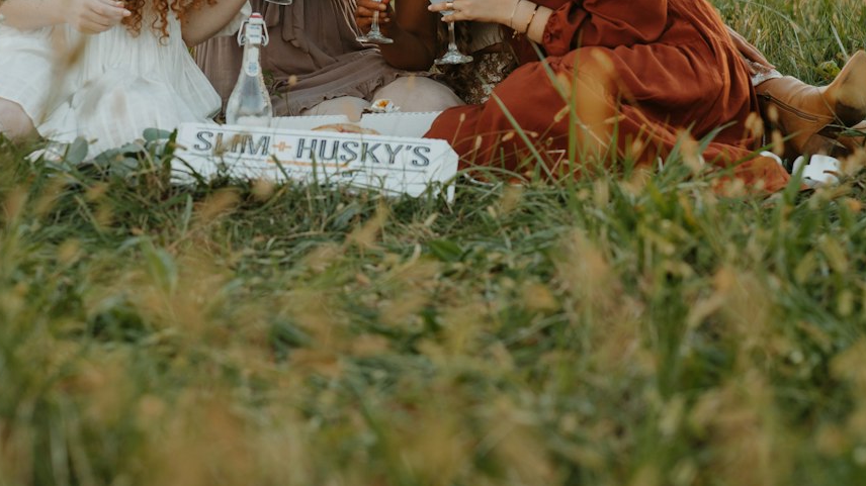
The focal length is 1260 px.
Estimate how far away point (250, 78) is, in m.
3.678
